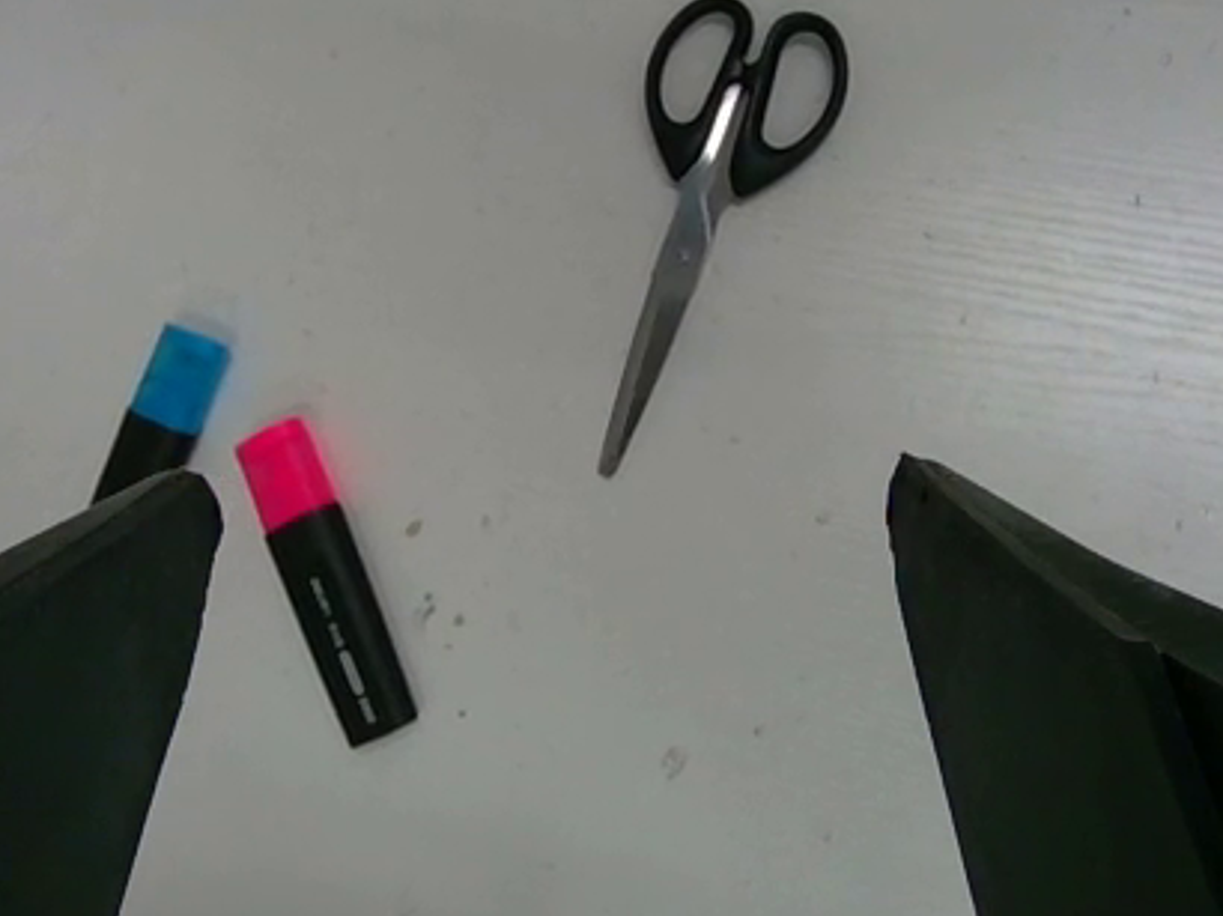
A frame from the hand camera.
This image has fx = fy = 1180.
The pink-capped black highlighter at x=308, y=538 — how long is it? roughly 103 millimetres
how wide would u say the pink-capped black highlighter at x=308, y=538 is roughly 25 millimetres
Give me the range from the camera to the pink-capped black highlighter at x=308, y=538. roughly 372 millimetres
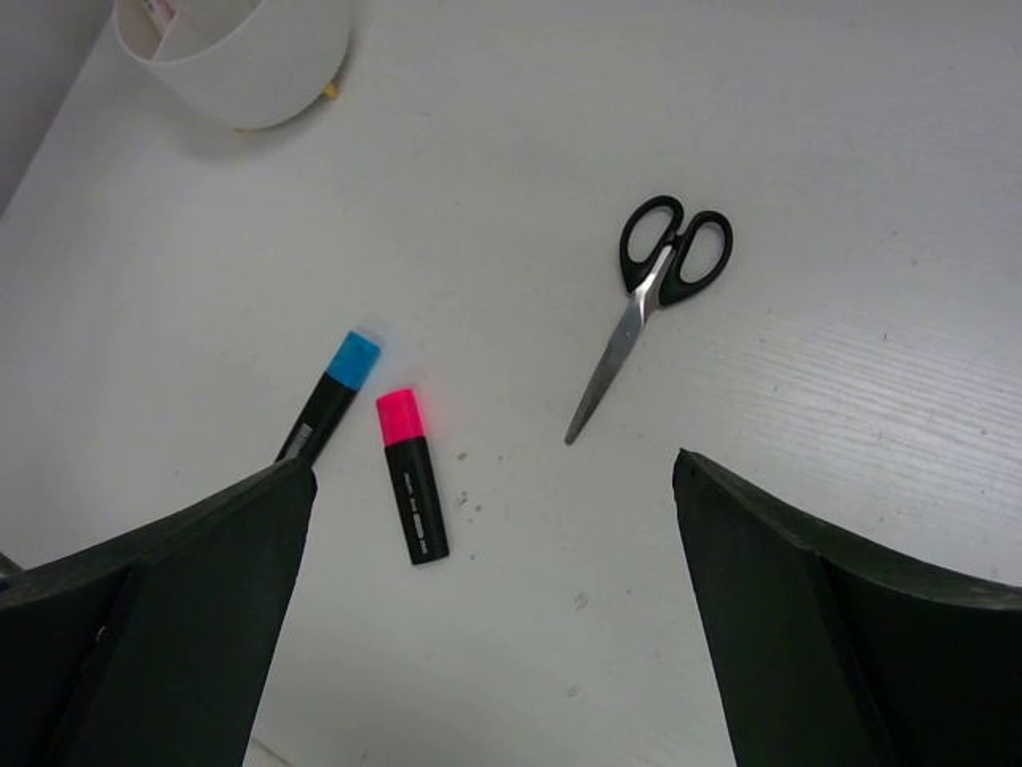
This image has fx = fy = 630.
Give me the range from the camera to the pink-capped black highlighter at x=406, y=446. roughly 378 millimetres
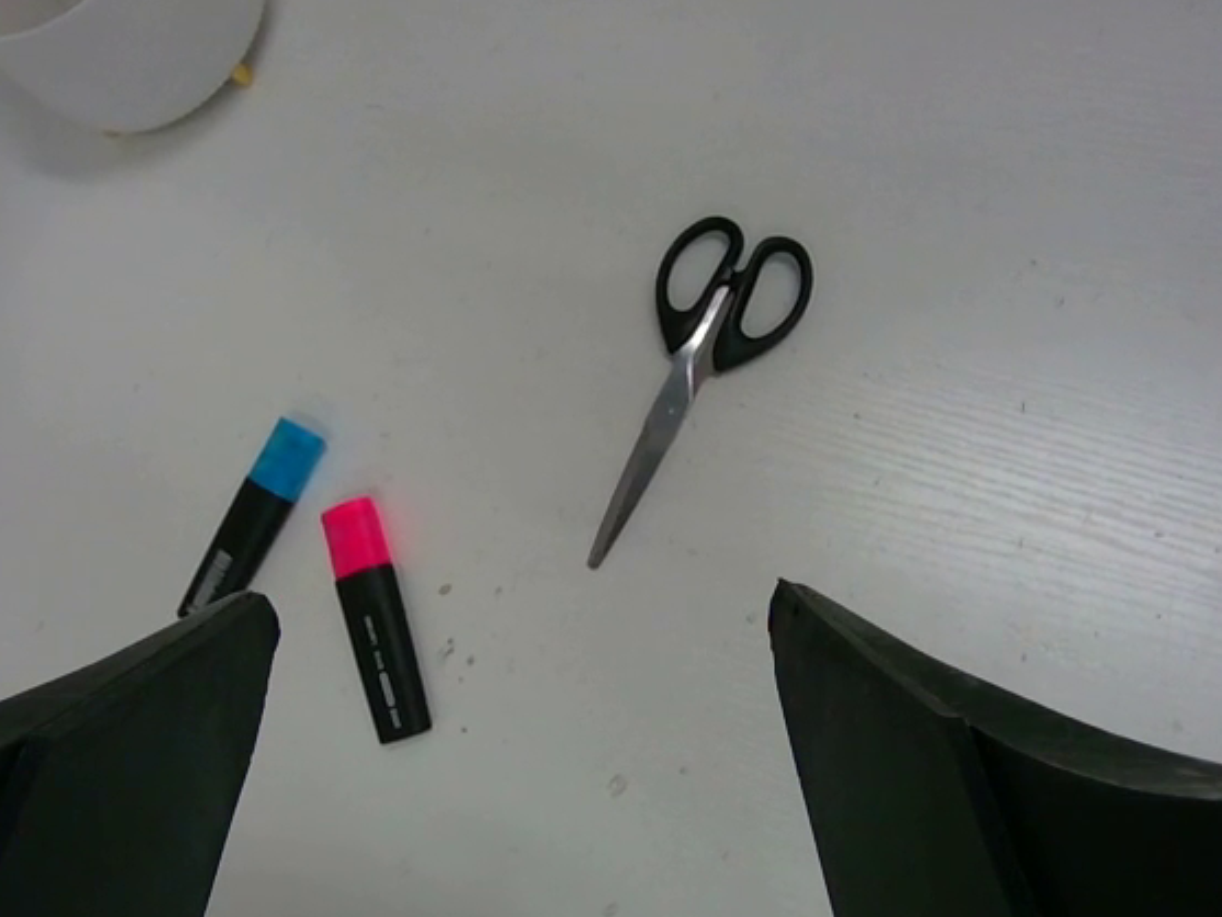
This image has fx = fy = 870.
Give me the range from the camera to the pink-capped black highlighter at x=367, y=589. roughly 369 millimetres
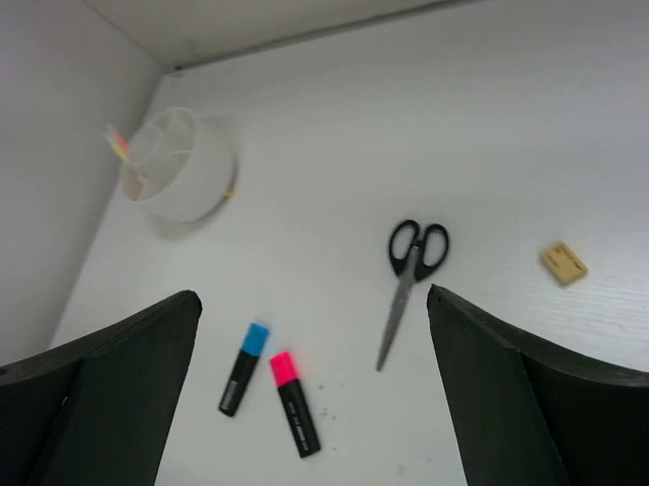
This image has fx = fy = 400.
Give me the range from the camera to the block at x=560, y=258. roughly 340 millimetres
